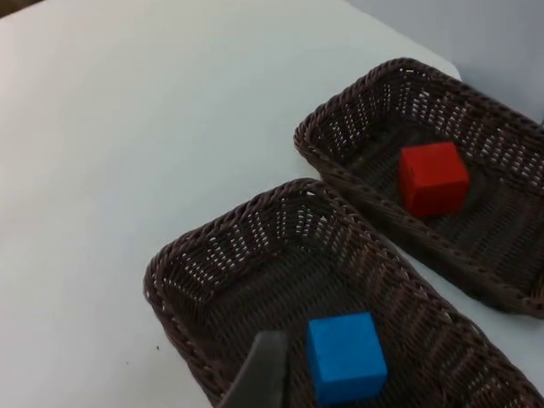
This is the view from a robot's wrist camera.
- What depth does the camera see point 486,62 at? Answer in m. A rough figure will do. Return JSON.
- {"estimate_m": 0.67}
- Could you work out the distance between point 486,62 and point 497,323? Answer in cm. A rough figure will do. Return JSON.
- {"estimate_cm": 34}
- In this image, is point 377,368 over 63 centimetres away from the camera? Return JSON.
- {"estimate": false}
